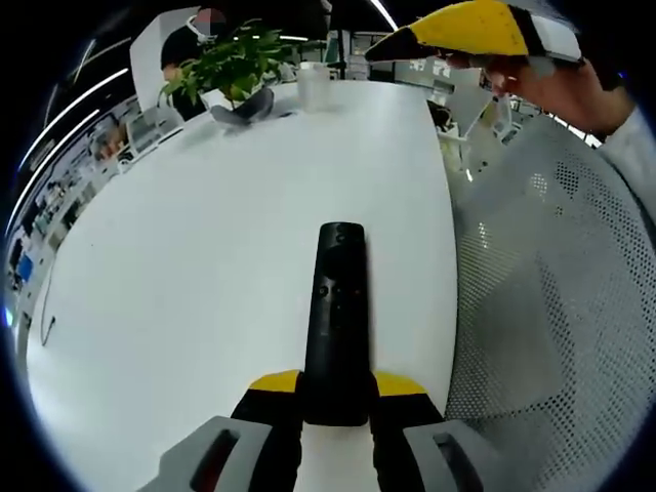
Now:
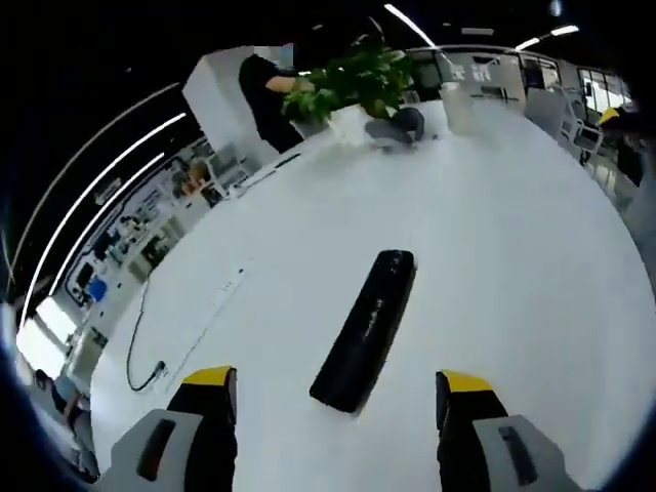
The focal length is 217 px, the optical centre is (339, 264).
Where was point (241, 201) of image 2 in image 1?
[124, 177]
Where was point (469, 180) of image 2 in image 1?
[245, 164]
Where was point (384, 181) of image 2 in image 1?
[191, 167]
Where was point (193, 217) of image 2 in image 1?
[108, 182]
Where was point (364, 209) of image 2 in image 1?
[161, 195]
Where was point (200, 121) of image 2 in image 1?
[135, 80]
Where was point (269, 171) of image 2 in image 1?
[153, 147]
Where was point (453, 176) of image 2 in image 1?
[237, 160]
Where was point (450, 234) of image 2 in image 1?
[182, 218]
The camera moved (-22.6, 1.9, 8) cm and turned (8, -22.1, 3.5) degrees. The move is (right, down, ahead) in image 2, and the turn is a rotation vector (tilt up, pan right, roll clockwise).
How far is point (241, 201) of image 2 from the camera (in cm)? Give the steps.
Same point in image 1: (124, 177)
Lens distortion: too large to triangulate
Depth ≈ 60.4 cm
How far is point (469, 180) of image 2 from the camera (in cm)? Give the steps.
Same point in image 1: (245, 164)
Lens distortion: too large to triangulate
Depth ≈ 26.3 cm
